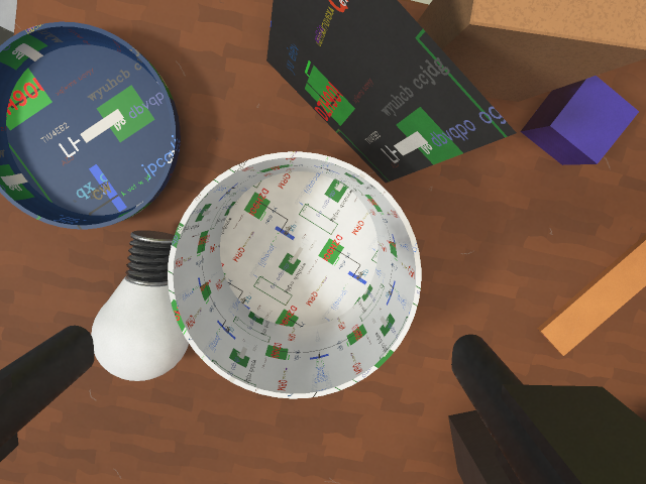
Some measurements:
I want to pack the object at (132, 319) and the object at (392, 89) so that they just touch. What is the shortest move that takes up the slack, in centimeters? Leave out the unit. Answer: 10.9
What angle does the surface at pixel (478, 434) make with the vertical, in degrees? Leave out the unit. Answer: 0
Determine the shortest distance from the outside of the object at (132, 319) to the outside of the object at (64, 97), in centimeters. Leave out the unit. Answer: 0.8
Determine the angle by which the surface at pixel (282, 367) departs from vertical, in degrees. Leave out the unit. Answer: 4
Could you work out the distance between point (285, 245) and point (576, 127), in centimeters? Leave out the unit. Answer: 17.4
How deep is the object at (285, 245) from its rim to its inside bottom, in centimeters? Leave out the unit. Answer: 7.4
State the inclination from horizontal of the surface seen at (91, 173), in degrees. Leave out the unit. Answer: 0
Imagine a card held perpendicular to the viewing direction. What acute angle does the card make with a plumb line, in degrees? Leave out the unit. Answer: 81
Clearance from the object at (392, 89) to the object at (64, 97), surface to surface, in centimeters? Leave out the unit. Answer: 5.8
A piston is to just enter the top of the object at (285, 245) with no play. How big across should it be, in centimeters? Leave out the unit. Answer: 10.8
